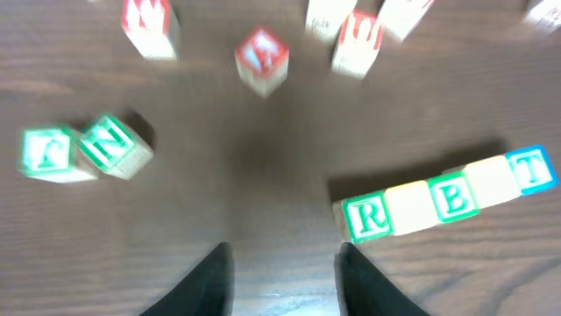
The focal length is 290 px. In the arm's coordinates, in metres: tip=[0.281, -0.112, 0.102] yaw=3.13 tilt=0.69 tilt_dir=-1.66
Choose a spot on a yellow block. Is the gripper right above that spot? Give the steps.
Yellow block: at (409, 204)
Spot straight below the gripper: (270, 241)
Gap right in the image ≈ 0.090 m
Gap up in the image ≈ 0.025 m
Image right, in the arm's axes = (cos(yaw), sin(yaw)) = (cos(3.13), sin(3.13)) = (-1.000, 0.012)
Image up, in the arm's axes = (-sin(yaw), cos(yaw)) = (-0.012, -1.000)
Move = gap right × image right + gap up × image up = 0.090 × (-1.000, 0.012) + 0.025 × (-0.012, -1.000) = (-0.090, -0.024) m
Target = tip + move = (0.281, -0.112) + (-0.090, -0.024) = (0.191, -0.136) m
Length of the move = √((-0.090)² + (-0.024)²) = 0.093 m
Lined up (within 0.02 m)? 0.093 ≥ 0.02, so no
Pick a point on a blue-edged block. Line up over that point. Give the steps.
Blue-edged block: at (529, 159)
Spot straight below the gripper: (270, 241)
Gap right in the image ≈ 0.178 m
Gap up in the image ≈ 0.058 m
Image right, in the arm's axes = (cos(yaw), sin(yaw)) = (cos(3.13), sin(3.13)) = (-1.000, 0.012)
Image up, in the arm's axes = (-sin(yaw), cos(yaw)) = (-0.012, -1.000)
Move = gap right × image right + gap up × image up = 0.178 × (-1.000, 0.012) + 0.058 × (-0.012, -1.000) = (-0.179, -0.056) m
Target = tip + move = (0.281, -0.112) + (-0.179, -0.056) = (0.102, -0.168) m
Length of the move = √((-0.179)² + (-0.056)²) = 0.188 m
Lined up before moving (within 0.02 m)? 0.188 ≥ 0.02, so no
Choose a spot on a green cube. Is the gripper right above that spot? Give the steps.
Green cube: at (53, 161)
Spot straight below the gripper: (270, 241)
Gap right in the image ≈ -0.142 m
Gap up in the image ≈ 0.049 m
Image right, in the arm's axes = (cos(yaw), sin(yaw)) = (cos(3.13), sin(3.13)) = (-1.000, 0.012)
Image up, in the arm's axes = (-sin(yaw), cos(yaw)) = (-0.012, -1.000)
Move = gap right × image right + gap up × image up = -0.142 × (-1.000, 0.012) + 0.049 × (-0.012, -1.000) = (0.141, -0.051) m
Target = tip + move = (0.281, -0.112) + (0.141, -0.051) = (0.422, -0.163) m
Length of the move = √(0.141² + (-0.051)²) = 0.150 m
Lined up (within 0.02 m)? 0.150 ≥ 0.02, so no
